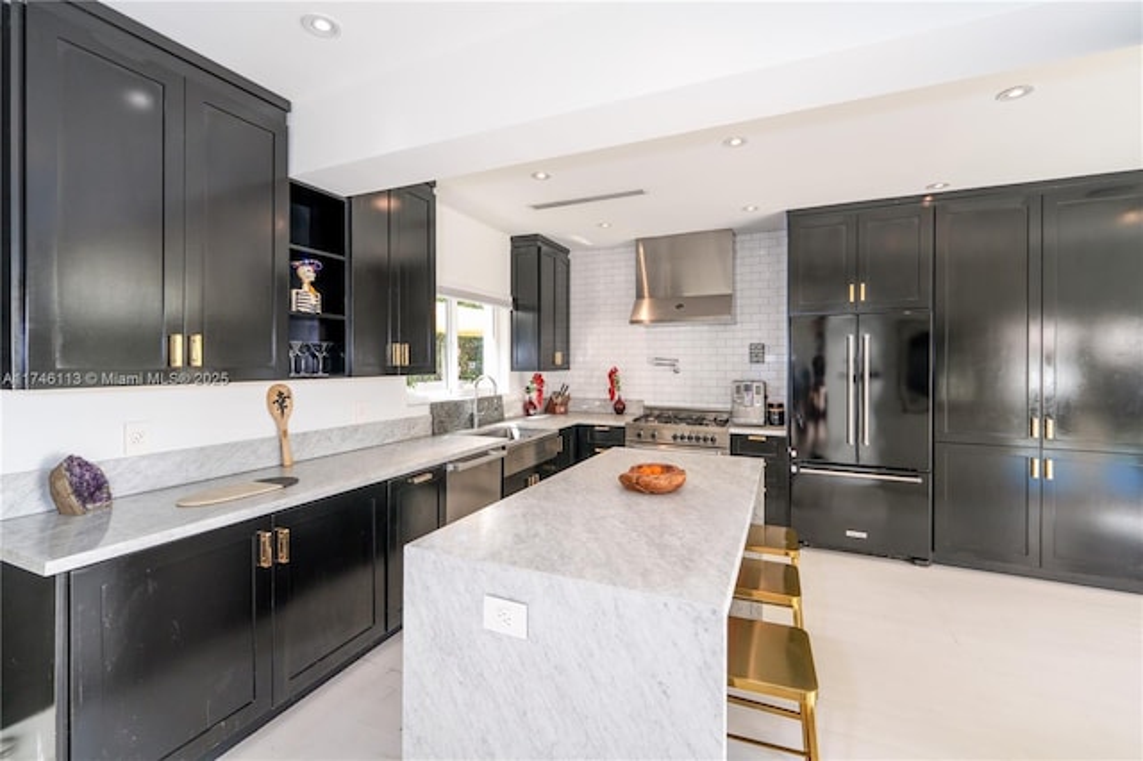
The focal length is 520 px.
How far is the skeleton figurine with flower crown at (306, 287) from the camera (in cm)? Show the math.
Edges: (306, 259), (306, 313)
Actual size ~ 27.8 cm
Size in pixels = 313 - 259 = 54 px
Depth = focal length * actual size / size in pixels = 520 * 27.8 / 54 = 267.7 cm
